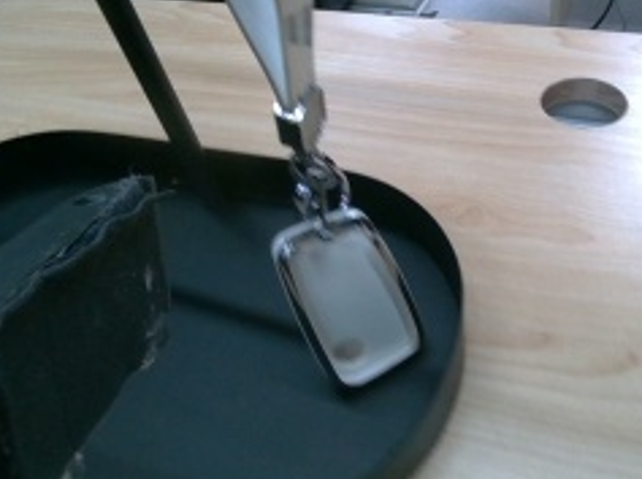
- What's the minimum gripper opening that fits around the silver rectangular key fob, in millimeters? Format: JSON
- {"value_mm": 38}
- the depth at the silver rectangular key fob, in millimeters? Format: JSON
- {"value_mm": 209}
